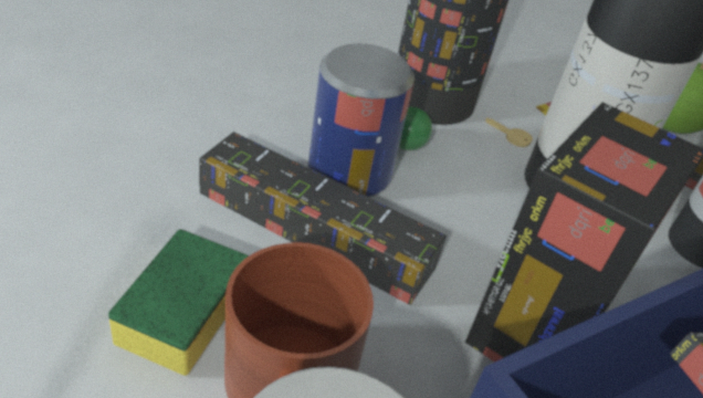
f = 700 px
The distance from the camera to the spot at pixel (x=302, y=287) is 45 centimeters.
Measured from the camera, the spot at pixel (x=327, y=85) is 53 centimeters away.
Comparing the spot at pixel (x=682, y=113) and the can at (x=359, y=115), the more distant object is the spot at pixel (x=682, y=113).
